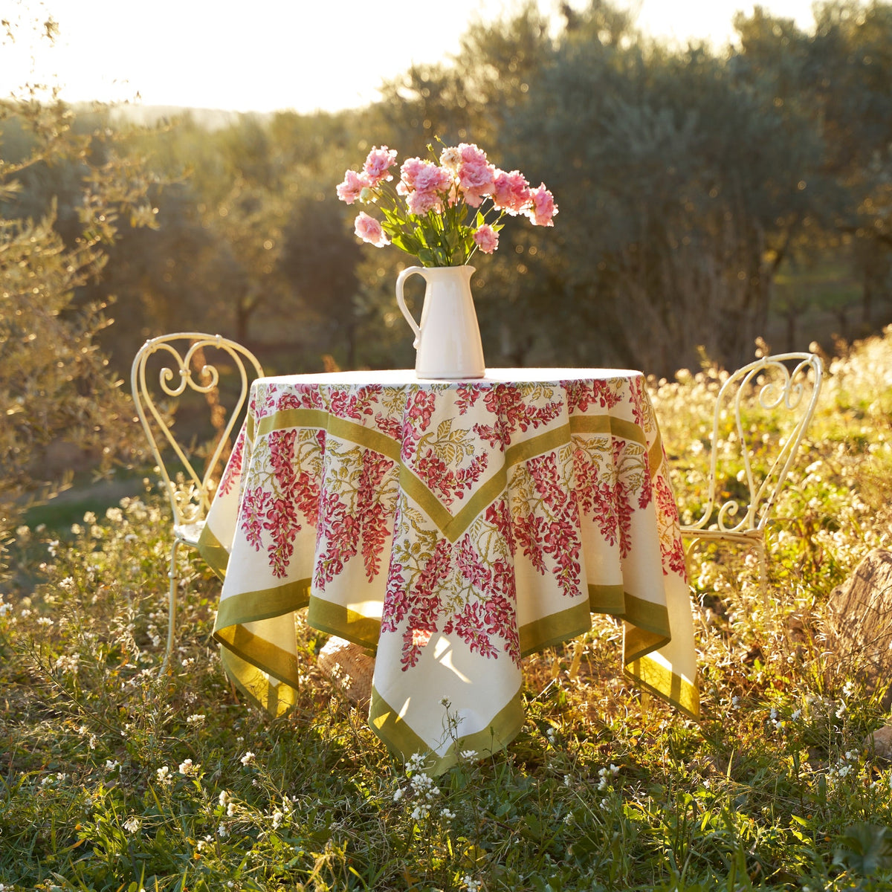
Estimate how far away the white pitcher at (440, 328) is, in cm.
256.2
